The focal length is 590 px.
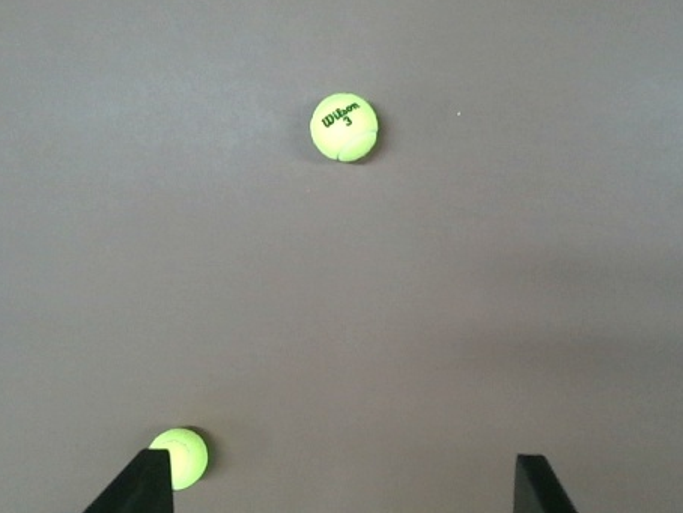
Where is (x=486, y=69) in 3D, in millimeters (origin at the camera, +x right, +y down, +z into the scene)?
(155, -199, 615)

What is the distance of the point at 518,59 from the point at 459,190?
5.93 inches

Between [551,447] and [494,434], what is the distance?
0.227ft

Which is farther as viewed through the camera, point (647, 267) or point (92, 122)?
point (92, 122)

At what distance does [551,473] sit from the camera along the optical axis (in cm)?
14.7

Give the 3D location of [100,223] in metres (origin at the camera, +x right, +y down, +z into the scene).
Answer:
(-0.274, -0.037, 0.682)

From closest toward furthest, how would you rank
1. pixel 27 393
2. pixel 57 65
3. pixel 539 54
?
pixel 539 54, pixel 57 65, pixel 27 393

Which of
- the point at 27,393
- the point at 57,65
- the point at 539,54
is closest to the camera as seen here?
the point at 539,54

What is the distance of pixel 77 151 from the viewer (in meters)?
0.673

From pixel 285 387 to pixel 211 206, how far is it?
22.5 cm

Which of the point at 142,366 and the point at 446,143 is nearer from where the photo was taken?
the point at 446,143

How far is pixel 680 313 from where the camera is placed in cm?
62.7

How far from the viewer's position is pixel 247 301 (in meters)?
0.677

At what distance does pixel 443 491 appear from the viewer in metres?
0.684

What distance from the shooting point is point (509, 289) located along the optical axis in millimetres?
644

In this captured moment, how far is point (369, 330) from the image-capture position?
0.667 meters

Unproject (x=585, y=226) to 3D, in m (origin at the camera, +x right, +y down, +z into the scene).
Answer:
(0.269, -0.033, 0.625)

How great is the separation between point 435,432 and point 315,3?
497mm

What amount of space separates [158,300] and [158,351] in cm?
6.1

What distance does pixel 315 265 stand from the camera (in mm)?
663

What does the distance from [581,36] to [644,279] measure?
0.892ft

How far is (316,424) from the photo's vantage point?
27.13 inches
